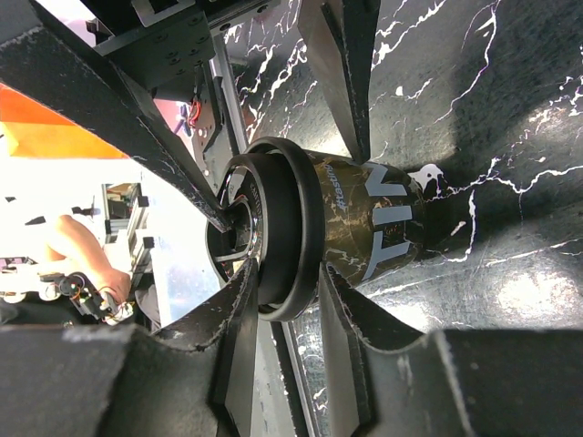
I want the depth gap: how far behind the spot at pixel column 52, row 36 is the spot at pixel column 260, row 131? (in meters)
0.286 metres
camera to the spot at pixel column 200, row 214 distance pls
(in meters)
0.543 metres
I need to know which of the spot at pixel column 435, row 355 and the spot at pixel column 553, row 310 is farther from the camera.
The spot at pixel column 553, row 310
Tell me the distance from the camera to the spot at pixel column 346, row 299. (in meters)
0.099 metres
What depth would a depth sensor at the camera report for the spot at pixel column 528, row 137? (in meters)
0.160 metres
